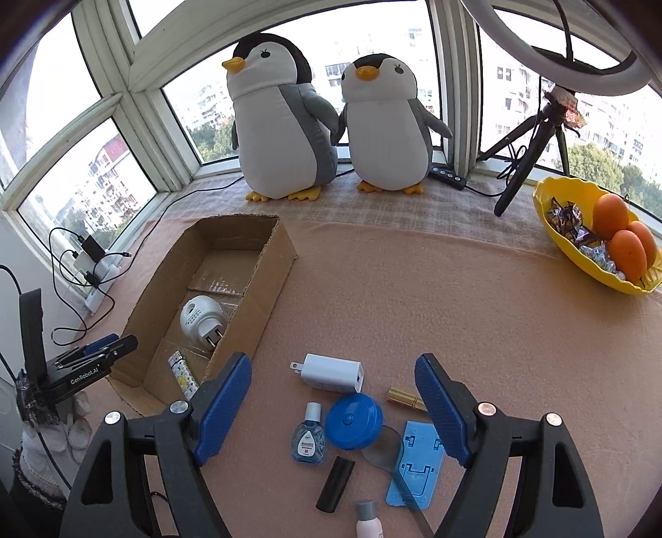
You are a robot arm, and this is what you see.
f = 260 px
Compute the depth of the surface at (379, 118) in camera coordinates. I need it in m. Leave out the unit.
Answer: 0.277
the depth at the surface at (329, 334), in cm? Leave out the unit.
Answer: 25.4
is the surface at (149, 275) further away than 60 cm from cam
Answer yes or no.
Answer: No.
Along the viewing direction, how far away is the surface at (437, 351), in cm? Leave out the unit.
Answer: 21.8
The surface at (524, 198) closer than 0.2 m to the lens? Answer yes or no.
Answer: No.
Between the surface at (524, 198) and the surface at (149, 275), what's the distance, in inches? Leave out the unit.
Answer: 26.7
